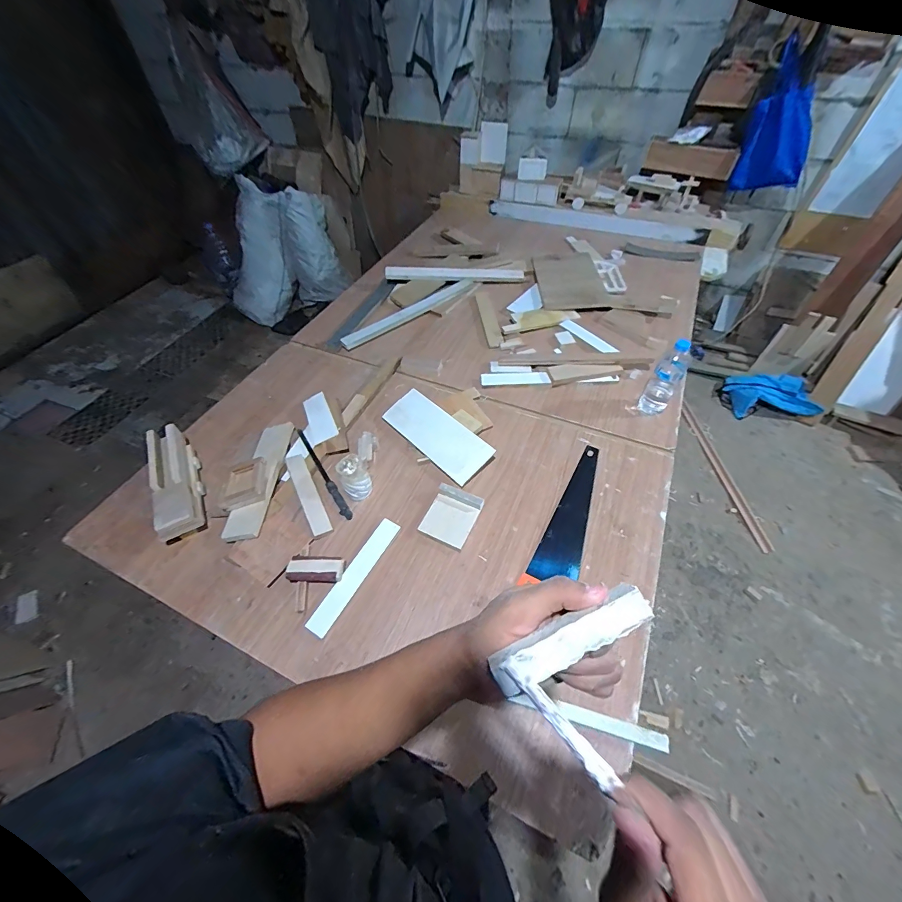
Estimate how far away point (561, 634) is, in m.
0.221
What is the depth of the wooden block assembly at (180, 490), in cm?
89.9
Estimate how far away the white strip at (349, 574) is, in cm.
79.2
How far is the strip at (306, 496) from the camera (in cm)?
89.5
